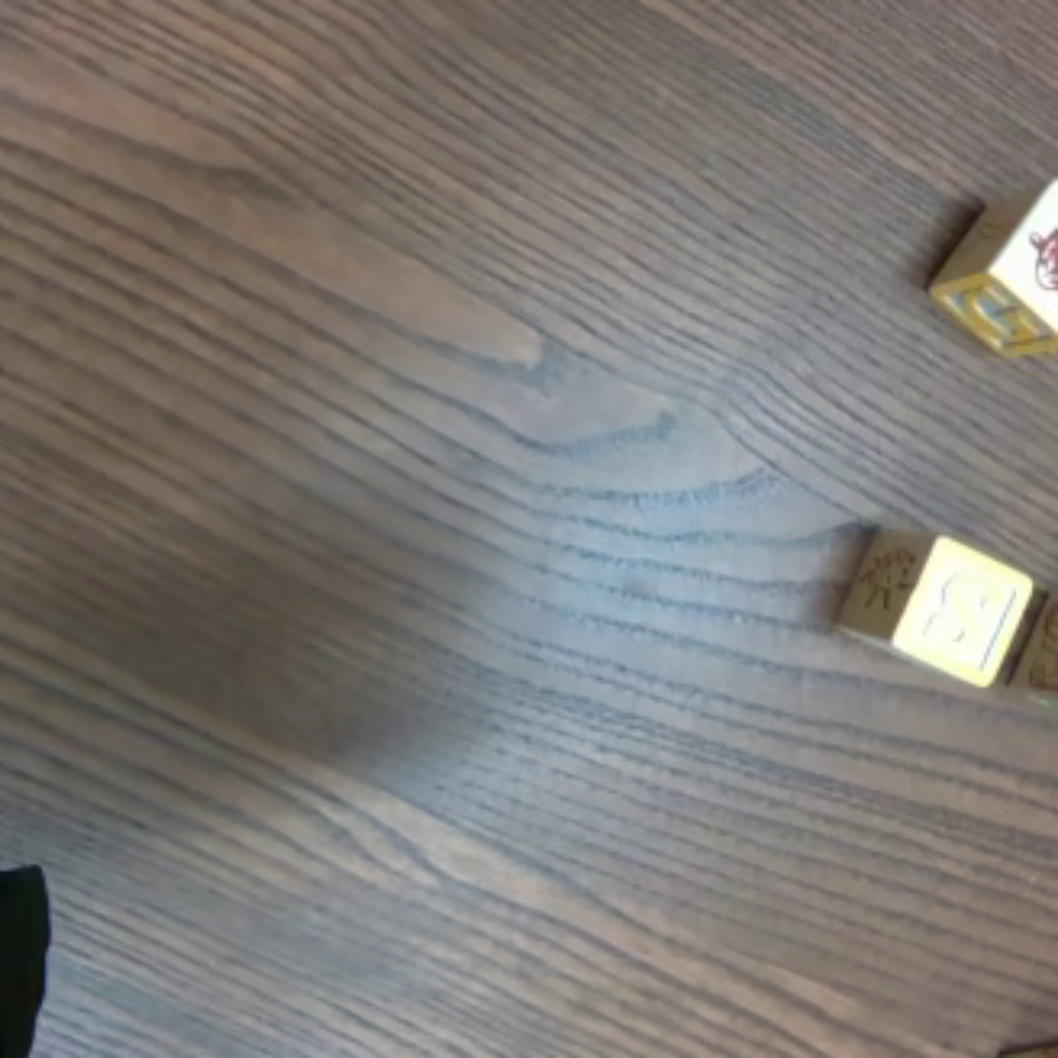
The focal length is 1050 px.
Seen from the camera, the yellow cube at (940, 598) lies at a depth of 260 millimetres.
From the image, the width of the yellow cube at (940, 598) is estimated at 41 millimetres.
